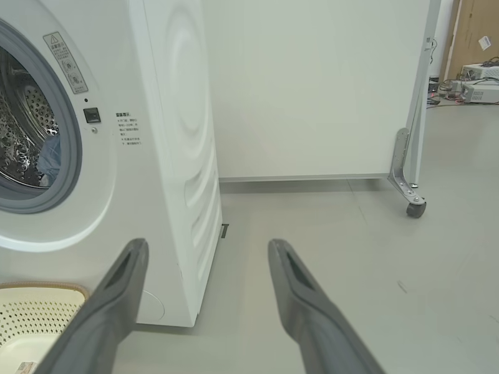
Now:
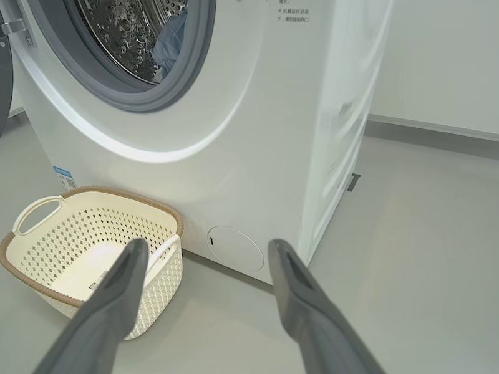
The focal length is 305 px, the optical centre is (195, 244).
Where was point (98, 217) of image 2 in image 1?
[5, 313]
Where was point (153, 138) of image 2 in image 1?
[49, 230]
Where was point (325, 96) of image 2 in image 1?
[167, 183]
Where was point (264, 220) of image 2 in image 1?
[154, 275]
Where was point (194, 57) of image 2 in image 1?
[70, 169]
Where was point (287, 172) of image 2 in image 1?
[159, 236]
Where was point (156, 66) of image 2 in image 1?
[41, 173]
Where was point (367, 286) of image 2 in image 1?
[250, 306]
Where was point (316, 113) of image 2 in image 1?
[164, 194]
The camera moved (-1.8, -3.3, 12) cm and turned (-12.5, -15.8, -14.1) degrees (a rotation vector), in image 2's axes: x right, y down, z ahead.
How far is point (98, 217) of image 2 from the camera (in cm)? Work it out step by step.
Match in image 1: (5, 313)
Lens distortion: small
Corrected for the turn = (5, 313) rotated by (12.5, 15.8, 14.1) degrees = (106, 209)
Disparity in x = 106 - 98 = 8 px, too small to triangulate
Depth by eye ≈ 65.8 cm
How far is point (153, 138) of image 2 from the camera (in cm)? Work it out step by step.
Match in image 1: (49, 230)
Lens distortion: small
Corrected for the turn = (49, 230) rotated by (12.5, 15.8, 14.1) degrees = (153, 142)
Disparity in y = 142 - 138 = 4 px, too small to triangulate
Depth by eye ≈ 49.7 cm
